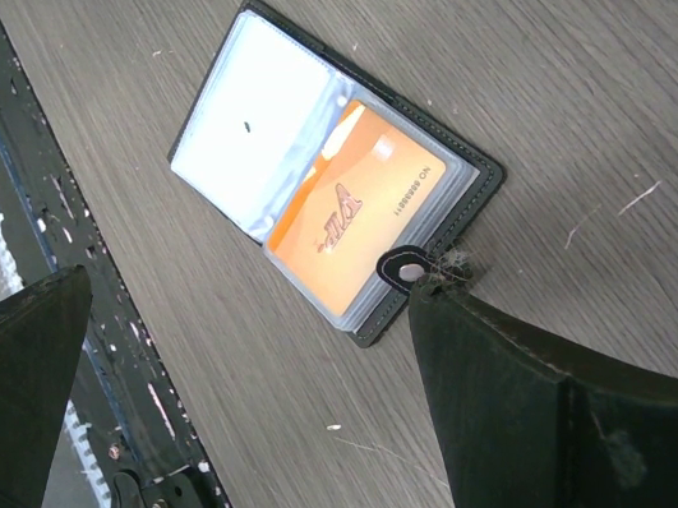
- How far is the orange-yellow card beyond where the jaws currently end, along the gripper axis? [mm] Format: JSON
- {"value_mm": 86}
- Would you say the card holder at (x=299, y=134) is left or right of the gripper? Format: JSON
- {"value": "right"}
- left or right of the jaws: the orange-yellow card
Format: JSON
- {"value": "right"}
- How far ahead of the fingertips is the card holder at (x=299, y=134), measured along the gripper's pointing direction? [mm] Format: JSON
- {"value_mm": 118}
